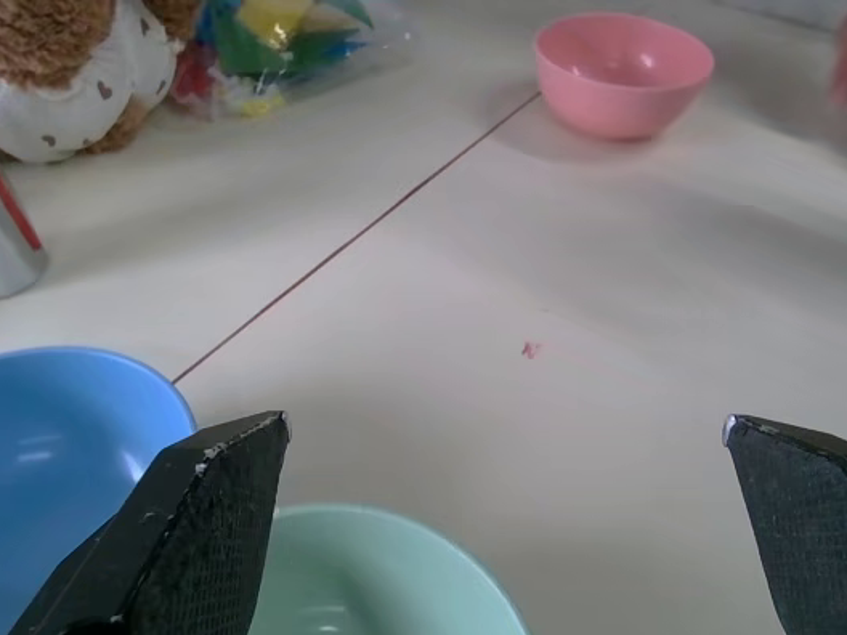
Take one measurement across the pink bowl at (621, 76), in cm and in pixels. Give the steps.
Real size ≈ 10.8 cm
Edge pixels: (539, 76), (709, 76)
Apparent size = 709 − 539 = 170 px
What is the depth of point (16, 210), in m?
0.31
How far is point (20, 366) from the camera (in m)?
0.23
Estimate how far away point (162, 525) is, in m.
0.06
